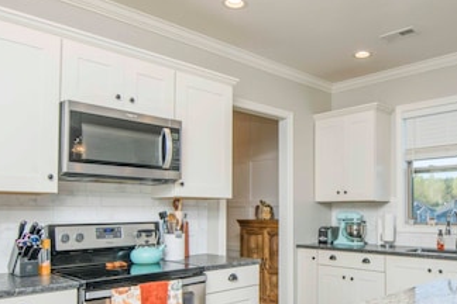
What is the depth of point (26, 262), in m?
2.443
